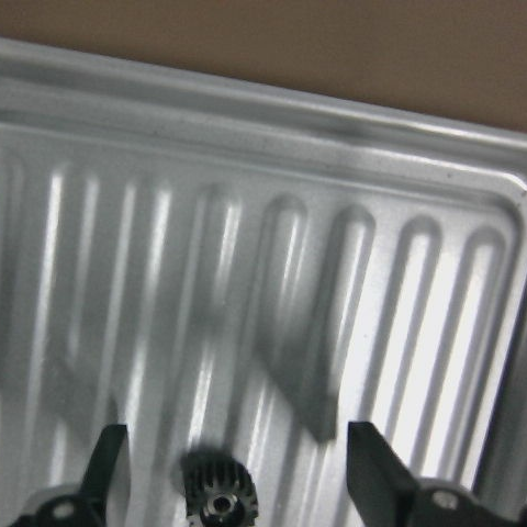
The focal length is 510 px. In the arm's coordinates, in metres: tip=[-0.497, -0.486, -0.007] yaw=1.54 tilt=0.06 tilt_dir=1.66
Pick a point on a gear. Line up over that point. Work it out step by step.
Gear: pixel (220, 489)
Where the gripper would land: (236, 447)
Offset right in the picture ≈ -0.006 m
Offset up in the picture ≈ -0.007 m
Picture right, in the arm's axes = (cos(yaw), sin(yaw)) = (cos(1.54), sin(1.54)) = (0.031, 1.000)
Picture up, in the arm's axes = (-sin(yaw), cos(yaw)) = (-1.000, 0.031)
Move = offset right × picture right + offset up × picture up = -0.006 × (0.031, 1.000) + (-0.007) × (-1.000, 0.031) = (0.007, -0.006) m
New position = tip + move = (-0.497, -0.486) + (0.007, -0.006) = (-0.490, -0.492) m
Length of the move = √(0.007² + (-0.006)²) = 0.009 m
Lined up to begin with (within 0.02 m)? 0.009 < 0.02, so yes
